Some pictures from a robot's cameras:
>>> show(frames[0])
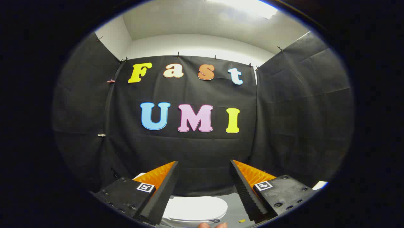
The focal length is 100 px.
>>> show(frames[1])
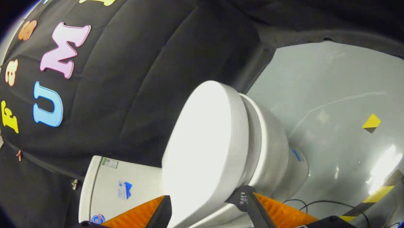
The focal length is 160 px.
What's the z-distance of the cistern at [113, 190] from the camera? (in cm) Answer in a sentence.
The camera is separated from the cistern at [113, 190] by 40.7 cm.
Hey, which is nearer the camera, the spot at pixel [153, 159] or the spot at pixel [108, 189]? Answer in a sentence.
Comparing how far the spot at pixel [153, 159] and the spot at pixel [108, 189] are from the camera, the nearer is the spot at pixel [108, 189].
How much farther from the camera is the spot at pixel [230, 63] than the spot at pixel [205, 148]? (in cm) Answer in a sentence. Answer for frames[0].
Compared with the spot at pixel [205, 148], the spot at pixel [230, 63] is farther from the lens by 34.2 cm.
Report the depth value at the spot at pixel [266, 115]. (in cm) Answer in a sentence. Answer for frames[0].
Looking through the camera, the spot at pixel [266, 115] is about 101.6 cm away.
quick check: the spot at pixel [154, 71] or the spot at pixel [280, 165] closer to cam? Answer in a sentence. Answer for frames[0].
Measured from the camera, the closer of the spot at pixel [154, 71] and the spot at pixel [280, 165] is the spot at pixel [280, 165].
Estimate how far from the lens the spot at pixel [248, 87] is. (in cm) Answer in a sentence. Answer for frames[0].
The camera sees the spot at pixel [248, 87] at a depth of 125.9 cm.
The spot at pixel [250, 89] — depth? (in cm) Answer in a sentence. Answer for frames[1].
The range from the camera to the spot at pixel [250, 89] is 90.3 cm.
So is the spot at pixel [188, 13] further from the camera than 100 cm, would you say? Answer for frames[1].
Nope.
